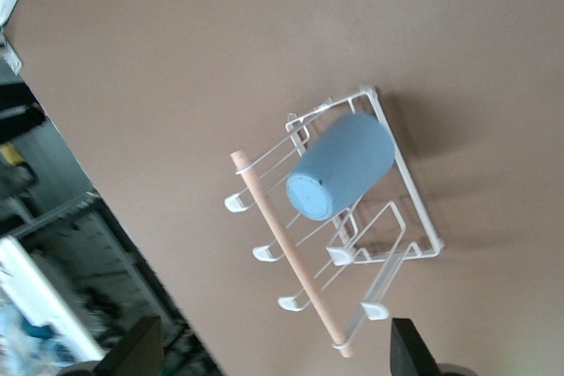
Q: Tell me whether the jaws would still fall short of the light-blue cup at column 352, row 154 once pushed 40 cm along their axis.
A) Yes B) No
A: B
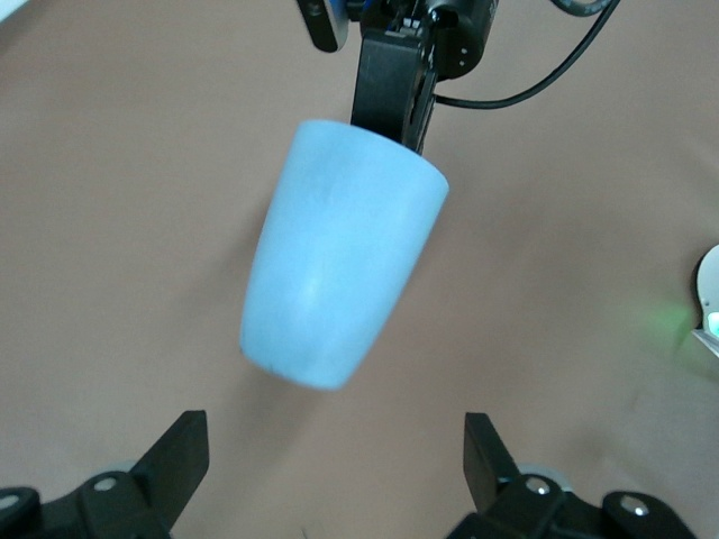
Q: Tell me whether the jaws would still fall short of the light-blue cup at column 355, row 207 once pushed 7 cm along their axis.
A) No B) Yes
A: A
